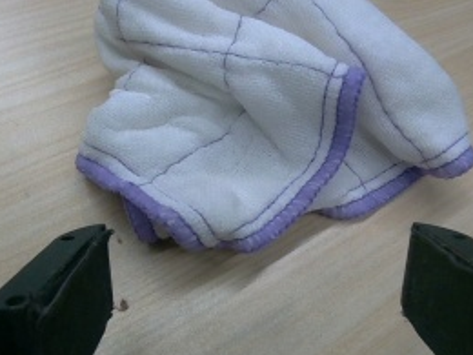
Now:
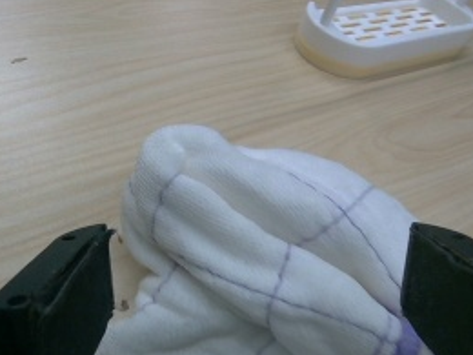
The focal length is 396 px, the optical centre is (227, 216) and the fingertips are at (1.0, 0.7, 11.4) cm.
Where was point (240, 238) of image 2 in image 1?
[194, 11]
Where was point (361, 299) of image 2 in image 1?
[310, 49]
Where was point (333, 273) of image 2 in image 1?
[283, 33]
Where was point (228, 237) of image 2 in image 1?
[183, 13]
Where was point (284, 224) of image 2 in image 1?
[236, 0]
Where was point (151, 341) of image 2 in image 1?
[124, 116]
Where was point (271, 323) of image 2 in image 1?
[229, 82]
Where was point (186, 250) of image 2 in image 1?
[148, 30]
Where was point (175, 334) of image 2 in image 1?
[145, 108]
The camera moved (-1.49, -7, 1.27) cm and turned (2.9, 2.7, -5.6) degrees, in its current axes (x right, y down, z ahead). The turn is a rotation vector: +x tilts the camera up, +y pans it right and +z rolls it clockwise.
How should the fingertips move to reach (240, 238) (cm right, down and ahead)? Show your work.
Same point in image 1: (194, 11)
Lens distortion: small
With the camera's turn undone = (194, 11) rotated by (-2.9, -2.7, 5.6) degrees = (195, 32)
Parallax in y = 32 - 238 = -206 px
Pixels from centre = 32 - 216 = -184 px
Depth = (focal length * move down - pixels from centre * move ahead) / parallax = (396 * (-7) - (-184) * 1.27) / (-206) = (-2772 - (-233.68)) / (-206) = -2538.32 / (-206) = 12.3 cm
Right of the camera = (x - centre x) * depth / focal length = (240 - 227) * 12.3 / 396 = 0.4 cm
Down from the camera = (y - centre y) * depth / focal length = (238 - 216) * 12.3 / 396 = 0.7 cm
Offset = (right, down, depth) - fingertips = (0.4, 0.7, 12.3) - (1.0, 0.7, 11.4) = (-0.6, 0.0, 0.9) cm
Is that point where the fingertips would close? maybe
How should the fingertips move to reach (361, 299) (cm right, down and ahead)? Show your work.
Same point in image 1: (310, 49)
Lens distortion: small
With the camera's turn undone = (310, 49) rotated by (-2.9, -2.7, 5.6) degrees = (304, 81)
Parallax in y = 81 - 299 = -218 px
Pixels from centre = 81 - 216 = -135 px
Depth = (focal length * move down - pixels from centre * move ahead) / parallax = (396 * (-7) - (-135) * 1.27) / (-218) = (-2772 - (-171.45)) / (-218) = -2600.55 / (-218) = 11.9 cm
Right of the camera = (x - centre x) * depth / focal length = (361 - 227) * 11.9 / 396 = 4.0 cm
Down from the camera = (y - centre y) * depth / focal length = (299 - 216) * 11.9 / 396 = 2.5 cm
Offset = (right, down, depth) - fingertips = (4.0, 2.5, 11.9) - (1.0, 0.7, 11.4) = (3.0, 1.8, 0.5) cm
Is that point where the fingertips would close? no
